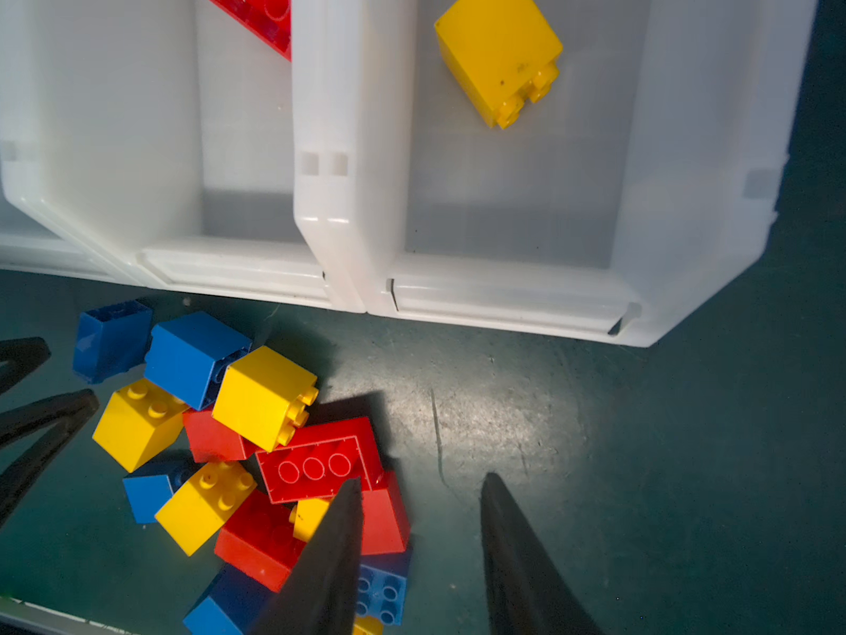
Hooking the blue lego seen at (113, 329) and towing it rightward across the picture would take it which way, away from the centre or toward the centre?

Toward the centre

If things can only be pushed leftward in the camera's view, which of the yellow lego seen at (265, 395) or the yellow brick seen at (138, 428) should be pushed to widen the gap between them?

The yellow brick

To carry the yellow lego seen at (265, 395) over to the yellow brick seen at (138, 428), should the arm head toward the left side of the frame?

Yes

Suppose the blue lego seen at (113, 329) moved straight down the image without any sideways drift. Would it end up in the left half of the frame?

Yes

